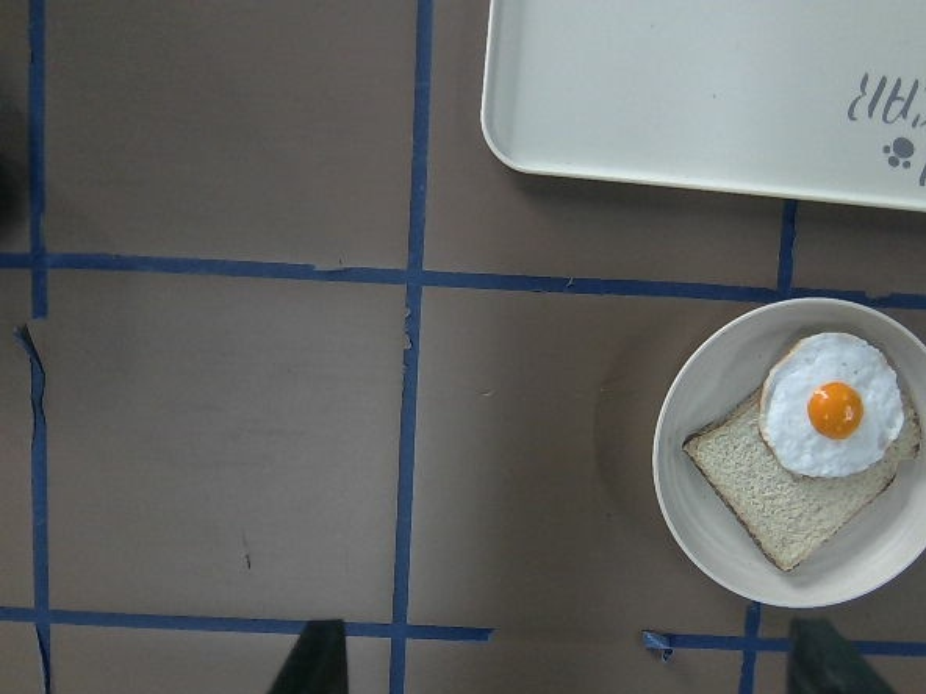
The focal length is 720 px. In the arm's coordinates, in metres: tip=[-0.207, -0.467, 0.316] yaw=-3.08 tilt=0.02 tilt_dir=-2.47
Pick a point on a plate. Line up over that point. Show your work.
Plate: pixel (895, 527)
Going straight down, the gripper lands at: (515, 418)
Gap right in the image: about 0.251 m
Gap up in the image: about -0.075 m
Image right, in the arm's axes = (cos(yaw), sin(yaw)) = (cos(-3.08), sin(-3.08)) = (-0.998, -0.062)
Image up, in the arm's axes = (-sin(yaw), cos(yaw)) = (0.062, -0.998)
Move = gap right * image right + gap up * image up = 0.251 * (-0.998, -0.062) + (-0.075) * (0.062, -0.998) = (-0.255, 0.059) m
New position = tip + move = (-0.207, -0.467) + (-0.255, 0.059) = (-0.462, -0.408) m
Length of the move = sqrt((-0.255)^2 + 0.059^2) = 0.262 m
Lined up before the move (within 0.02 m)? 0.262 >= 0.02, so no
